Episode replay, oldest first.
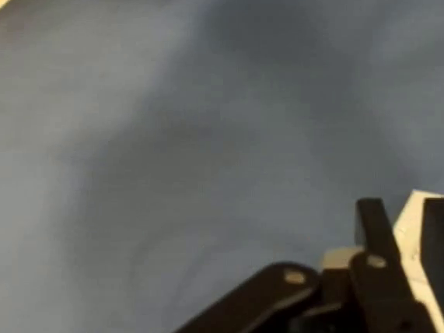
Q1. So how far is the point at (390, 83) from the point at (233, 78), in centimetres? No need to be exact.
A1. 18 cm

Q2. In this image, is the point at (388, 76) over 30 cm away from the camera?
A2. yes

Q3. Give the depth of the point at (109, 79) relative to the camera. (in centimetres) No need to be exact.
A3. 73 cm

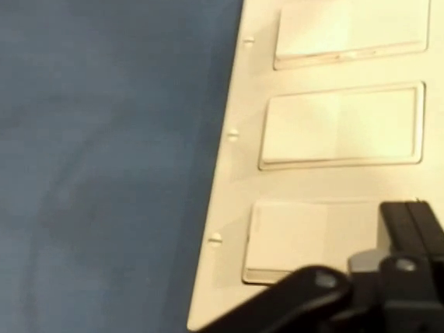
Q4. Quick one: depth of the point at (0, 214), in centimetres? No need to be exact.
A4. 32 cm

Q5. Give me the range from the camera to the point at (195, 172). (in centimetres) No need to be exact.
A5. 26 cm

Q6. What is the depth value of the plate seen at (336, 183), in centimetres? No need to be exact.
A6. 20 cm

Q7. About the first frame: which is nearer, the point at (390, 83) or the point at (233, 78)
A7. the point at (390, 83)

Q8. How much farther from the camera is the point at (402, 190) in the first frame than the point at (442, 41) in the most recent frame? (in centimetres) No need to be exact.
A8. 17 cm

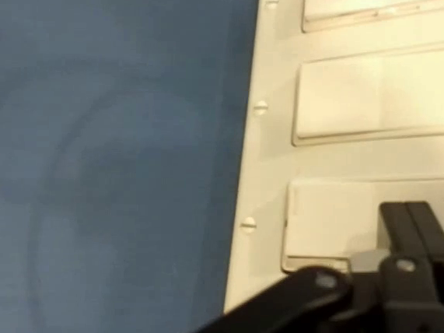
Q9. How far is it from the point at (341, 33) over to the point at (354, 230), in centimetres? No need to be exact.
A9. 7 cm

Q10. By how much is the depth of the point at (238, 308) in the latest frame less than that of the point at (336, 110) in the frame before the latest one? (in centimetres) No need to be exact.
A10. 11 cm

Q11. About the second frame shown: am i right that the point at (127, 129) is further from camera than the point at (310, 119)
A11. yes

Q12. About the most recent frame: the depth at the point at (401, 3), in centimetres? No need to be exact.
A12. 19 cm

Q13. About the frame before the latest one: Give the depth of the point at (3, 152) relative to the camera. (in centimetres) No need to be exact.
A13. 33 cm

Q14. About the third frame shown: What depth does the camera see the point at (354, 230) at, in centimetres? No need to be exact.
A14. 18 cm

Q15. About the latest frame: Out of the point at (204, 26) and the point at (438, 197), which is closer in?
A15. the point at (438, 197)

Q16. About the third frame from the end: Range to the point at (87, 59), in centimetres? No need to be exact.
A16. 81 cm

